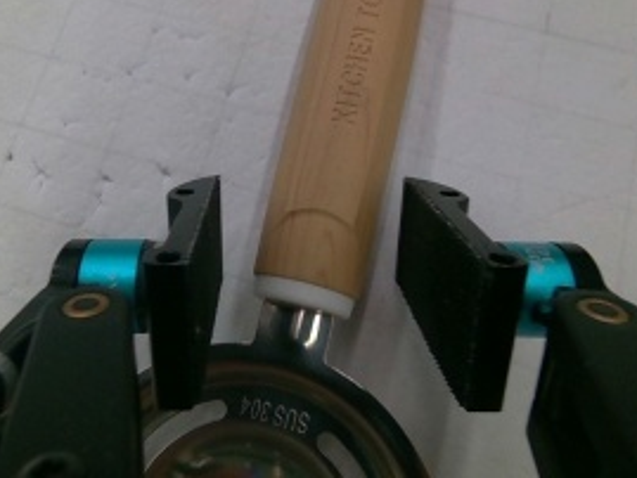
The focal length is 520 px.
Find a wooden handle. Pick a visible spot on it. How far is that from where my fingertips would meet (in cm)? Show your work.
Where the fingertips would meet: at (306, 228), depth ≈ 11.4 cm
Wooden handle: at (335, 164), depth ≈ 10.0 cm
Ahead = object depth - fingertip depth = 10.0 - 11.4 = -1.4 cm
Right of the fingertips ≈ 0.4 cm
Down from the fingertips ≈ -1.3 cm
Straight-line distance = sqrt(ahead^2 + right^2 + down^2) = sqrt((-1.4)^2 + 0.4^2 + (-1.3)^2) = 2.0 cm
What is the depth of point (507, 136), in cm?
12.0
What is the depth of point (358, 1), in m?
0.111
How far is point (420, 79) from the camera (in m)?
0.125
